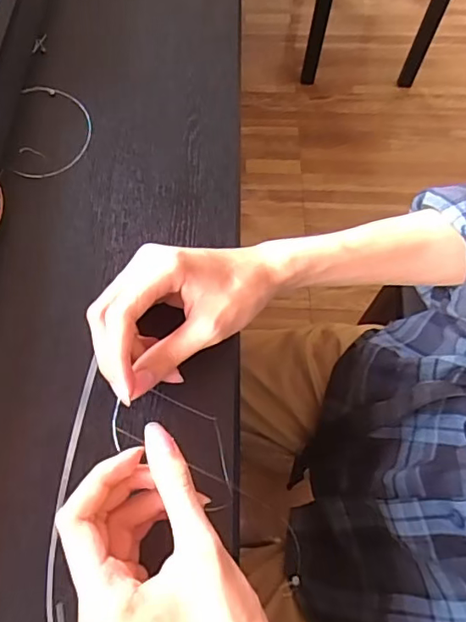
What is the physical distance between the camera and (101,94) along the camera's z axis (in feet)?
1.41

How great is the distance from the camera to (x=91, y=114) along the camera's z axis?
418mm

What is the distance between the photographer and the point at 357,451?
509mm

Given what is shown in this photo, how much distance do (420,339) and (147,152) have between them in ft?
1.05

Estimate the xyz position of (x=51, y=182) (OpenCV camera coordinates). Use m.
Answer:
(-0.146, -0.103, 0.392)

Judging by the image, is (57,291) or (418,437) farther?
(418,437)

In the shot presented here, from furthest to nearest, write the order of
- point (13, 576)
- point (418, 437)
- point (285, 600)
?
point (285, 600), point (418, 437), point (13, 576)

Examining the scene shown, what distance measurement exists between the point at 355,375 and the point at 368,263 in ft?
0.60

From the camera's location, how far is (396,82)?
1.46 meters

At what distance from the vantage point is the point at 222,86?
473 millimetres

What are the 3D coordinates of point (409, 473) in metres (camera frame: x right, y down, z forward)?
(0.140, 0.127, 0.457)

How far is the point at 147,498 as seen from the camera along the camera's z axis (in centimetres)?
29.7

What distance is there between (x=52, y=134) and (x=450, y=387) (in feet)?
1.28

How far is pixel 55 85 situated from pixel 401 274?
32.8cm

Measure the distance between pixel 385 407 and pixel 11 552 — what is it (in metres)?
0.33

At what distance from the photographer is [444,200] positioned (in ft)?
1.34

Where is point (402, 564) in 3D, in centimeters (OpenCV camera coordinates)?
(13.6, 20.4, 47.6)

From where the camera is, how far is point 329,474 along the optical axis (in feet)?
1.77

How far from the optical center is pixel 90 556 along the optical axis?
0.26 m

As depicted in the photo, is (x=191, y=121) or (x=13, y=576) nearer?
(x=13, y=576)

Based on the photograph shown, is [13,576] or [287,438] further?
[287,438]

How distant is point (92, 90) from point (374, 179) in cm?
102.2

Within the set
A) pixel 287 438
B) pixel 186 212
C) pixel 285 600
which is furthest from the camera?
pixel 287 438
